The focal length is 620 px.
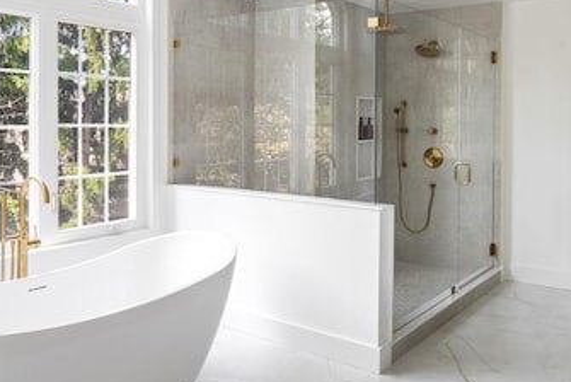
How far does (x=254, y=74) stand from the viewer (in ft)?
13.6

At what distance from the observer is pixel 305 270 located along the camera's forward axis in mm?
3686

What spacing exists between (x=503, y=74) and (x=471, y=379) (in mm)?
2620

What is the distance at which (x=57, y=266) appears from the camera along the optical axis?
3.77 metres

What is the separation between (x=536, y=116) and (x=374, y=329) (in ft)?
7.99

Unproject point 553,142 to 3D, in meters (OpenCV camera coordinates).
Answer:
(2.08, -0.38, 4.76)

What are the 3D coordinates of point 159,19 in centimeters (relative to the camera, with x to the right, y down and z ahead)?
(-87, -118, 419)

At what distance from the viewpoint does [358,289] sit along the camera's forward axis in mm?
3471

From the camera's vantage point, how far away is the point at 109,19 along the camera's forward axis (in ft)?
13.0

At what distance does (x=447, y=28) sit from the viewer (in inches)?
178

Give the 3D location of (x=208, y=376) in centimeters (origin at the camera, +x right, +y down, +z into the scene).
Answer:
(-40, 96, 338)

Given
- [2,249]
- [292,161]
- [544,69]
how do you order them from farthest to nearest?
[544,69] > [292,161] > [2,249]

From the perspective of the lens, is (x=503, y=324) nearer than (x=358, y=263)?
No

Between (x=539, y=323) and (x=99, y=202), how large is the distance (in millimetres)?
2971

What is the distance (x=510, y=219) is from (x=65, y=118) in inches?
137

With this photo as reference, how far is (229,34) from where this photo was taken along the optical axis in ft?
14.2

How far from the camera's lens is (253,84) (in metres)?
4.16

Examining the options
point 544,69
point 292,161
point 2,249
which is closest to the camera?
point 2,249

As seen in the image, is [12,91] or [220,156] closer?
[12,91]

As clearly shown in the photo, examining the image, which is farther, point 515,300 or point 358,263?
point 515,300

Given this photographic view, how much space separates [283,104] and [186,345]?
5.62 ft

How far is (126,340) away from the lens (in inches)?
103

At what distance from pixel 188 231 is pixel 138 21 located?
4.77 feet
